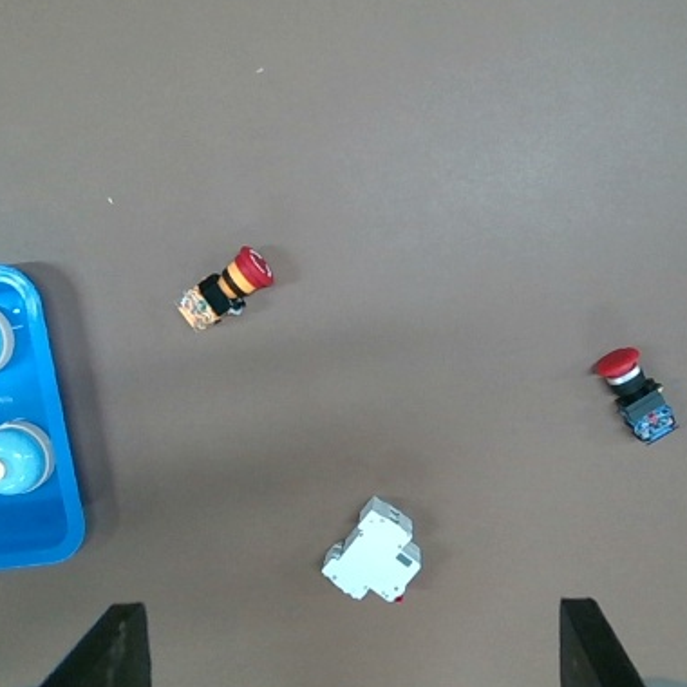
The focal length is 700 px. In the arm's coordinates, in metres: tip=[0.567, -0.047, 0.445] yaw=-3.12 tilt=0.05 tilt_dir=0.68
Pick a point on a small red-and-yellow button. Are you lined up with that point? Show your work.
Small red-and-yellow button: at (228, 286)
Going straight down, the gripper lands at: (402, 352)
Offset right in the image ≈ -0.141 m
Offset up in the image ≈ 0.060 m
Image right, in the arm's axes = (cos(yaw), sin(yaw)) = (cos(-3.12), sin(-3.12)) = (-1.000, -0.022)
Image up, in the arm's axes = (-sin(yaw), cos(yaw)) = (0.022, -1.000)
Move = offset right × image right + offset up × image up = -0.141 × (-1.000, -0.022) + 0.060 × (0.022, -1.000) = (0.142, -0.057) m
New position = tip + move = (0.567, -0.047) + (0.142, -0.057) = (0.709, -0.104) m
Length of the move = √(0.142² + (-0.057)²) = 0.153 m
Lined up (within 0.02 m)? 0.153 ≥ 0.02, so no
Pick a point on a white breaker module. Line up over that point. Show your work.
White breaker module: at (375, 552)
Going straight down, the gripper lands at: (402, 352)
Offset right in the image ≈ -0.026 m
Offset up in the image ≈ -0.167 m
Image right, in the arm's axes = (cos(yaw), sin(yaw)) = (cos(-3.12), sin(-3.12)) = (-1.000, -0.022)
Image up, in the arm's axes = (-sin(yaw), cos(yaw)) = (0.022, -1.000)
Move = offset right × image right + offset up × image up = -0.026 × (-1.000, -0.022) + (-0.167) × (0.022, -1.000) = (0.022, 0.168) m
New position = tip + move = (0.567, -0.047) + (0.022, 0.168) = (0.589, 0.121) m
Length of the move = √(0.022² + 0.168²) = 0.169 m
Already lined up (within 0.02 m)? 0.169 ≥ 0.02, so no
